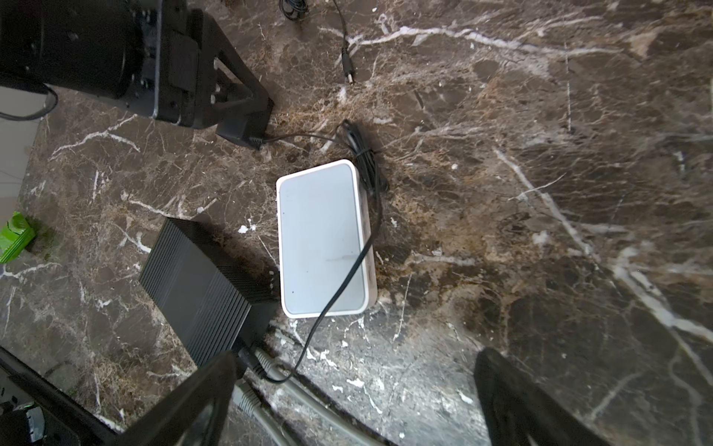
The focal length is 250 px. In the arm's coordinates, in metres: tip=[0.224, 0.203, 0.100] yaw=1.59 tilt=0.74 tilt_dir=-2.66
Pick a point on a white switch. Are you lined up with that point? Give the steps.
White switch: pixel (322, 239)
Where the gripper would land if it went straight down: (401, 320)
Offset right in the picture ~ -0.051 m
Offset up in the picture ~ 0.053 m
Picture right, in the arm's axes = (cos(yaw), sin(yaw)) = (cos(1.59), sin(1.59)) = (-0.019, 1.000)
Picture up, in the arm's axes = (-sin(yaw), cos(yaw)) = (-1.000, -0.019)
Move = offset right * picture right + offset up * picture up = -0.051 * (-0.019, 1.000) + 0.053 * (-1.000, -0.019) = (-0.052, -0.052) m
Target = tip + move = (0.224, 0.203) + (-0.052, -0.052) = (0.172, 0.151) m
Length of the move = sqrt((-0.052)**2 + (-0.052)**2) = 0.074 m
Lined up (within 0.02 m)? 0.074 >= 0.02, so no
